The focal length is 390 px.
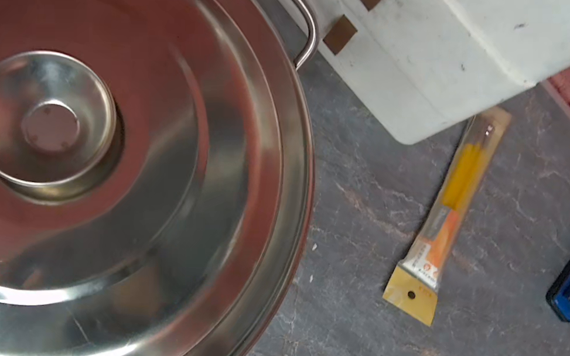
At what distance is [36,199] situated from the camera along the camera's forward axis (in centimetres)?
17.2

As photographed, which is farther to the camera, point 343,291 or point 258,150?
point 343,291

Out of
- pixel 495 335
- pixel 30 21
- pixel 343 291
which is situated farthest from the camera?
pixel 495 335

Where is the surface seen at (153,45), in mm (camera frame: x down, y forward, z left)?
(-64, 203, 69)

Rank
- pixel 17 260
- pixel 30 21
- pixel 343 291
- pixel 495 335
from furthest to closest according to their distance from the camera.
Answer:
pixel 495 335, pixel 343 291, pixel 30 21, pixel 17 260

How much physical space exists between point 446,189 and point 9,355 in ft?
1.347

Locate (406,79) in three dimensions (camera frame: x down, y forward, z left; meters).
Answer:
(-0.086, 0.379, -0.111)

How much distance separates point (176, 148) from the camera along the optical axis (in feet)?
0.642

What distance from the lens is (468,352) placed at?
424mm

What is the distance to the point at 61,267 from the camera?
170 mm

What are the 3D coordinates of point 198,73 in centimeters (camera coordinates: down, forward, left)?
(-5.2, 20.9, 4.7)

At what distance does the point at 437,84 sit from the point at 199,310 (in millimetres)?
276

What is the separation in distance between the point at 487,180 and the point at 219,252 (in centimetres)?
38.6

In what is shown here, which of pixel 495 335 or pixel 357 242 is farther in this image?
pixel 495 335

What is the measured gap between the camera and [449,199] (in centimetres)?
43.9

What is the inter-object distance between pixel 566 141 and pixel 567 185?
0.177 feet

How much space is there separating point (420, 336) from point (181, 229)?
31.6 cm

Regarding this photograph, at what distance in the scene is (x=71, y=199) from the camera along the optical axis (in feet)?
0.579

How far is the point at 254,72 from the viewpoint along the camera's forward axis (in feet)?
0.728

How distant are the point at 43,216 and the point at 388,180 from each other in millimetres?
342

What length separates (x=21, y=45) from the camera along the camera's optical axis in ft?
0.595

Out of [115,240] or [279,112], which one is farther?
[279,112]

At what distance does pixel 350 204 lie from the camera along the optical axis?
16.36 inches
